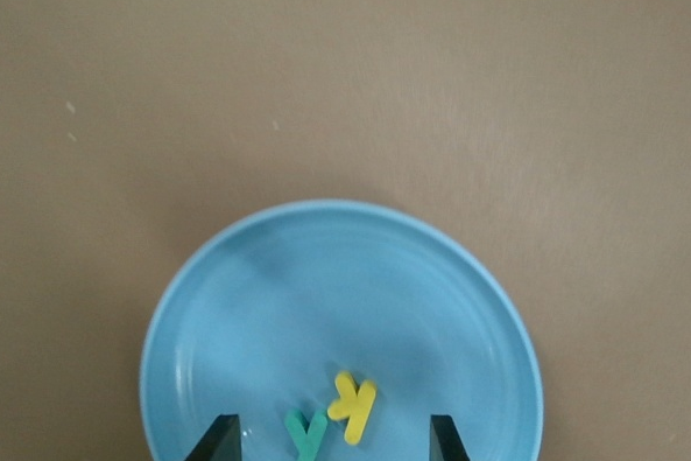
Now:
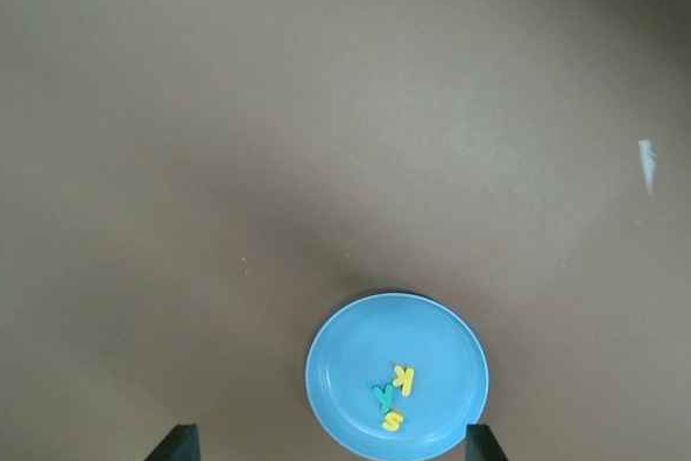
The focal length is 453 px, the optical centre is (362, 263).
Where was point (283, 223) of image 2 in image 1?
[151, 42]
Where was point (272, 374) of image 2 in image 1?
[92, 356]
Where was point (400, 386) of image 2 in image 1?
[342, 422]
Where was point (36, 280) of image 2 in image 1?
out of view
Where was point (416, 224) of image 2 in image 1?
[423, 72]
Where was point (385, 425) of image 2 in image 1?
out of view
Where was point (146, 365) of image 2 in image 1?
out of view
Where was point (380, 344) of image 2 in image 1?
[312, 324]
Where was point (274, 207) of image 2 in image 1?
[137, 5]
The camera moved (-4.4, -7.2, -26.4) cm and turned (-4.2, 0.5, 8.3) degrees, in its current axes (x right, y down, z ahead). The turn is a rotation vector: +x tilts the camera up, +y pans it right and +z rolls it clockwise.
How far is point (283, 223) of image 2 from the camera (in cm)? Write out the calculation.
Match in image 1: (151, 42)
Lens distortion: small
Without the rotation = (151, 42) rotated by (4.2, -0.5, -8.3) degrees = (105, 33)
Disparity in y = 33 - 223 = -190 px
Pixels from centre = 33 - 263 = -230 px
Depth = (focal length · move down - pixels from centre · move ahead) / disparity = (453 · (-7.2) - (-230) · (-26.4)) / (-190) = (-3261.6 - 6072) / (-190) = -9333.6 / (-190) = 49.1 cm
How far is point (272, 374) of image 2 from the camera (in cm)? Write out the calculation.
Match in image 1: (92, 356)
Lens distortion: small
Without the rotation = (92, 356) rotated by (4.2, -0.5, -8.3) degrees = (105, 360)
Disparity in x = 105 - 272 = -167 px
Pixels from centre = 105 - 362 = -257 px
Depth = (focal length · move right - pixels from centre · move ahead) / disparity = (453 · (-4.4) - (-257) · (-26.4)) / (-167) = (-1993.2 - 6784.8) / (-167) = -8778 / (-167) = 52.6 cm
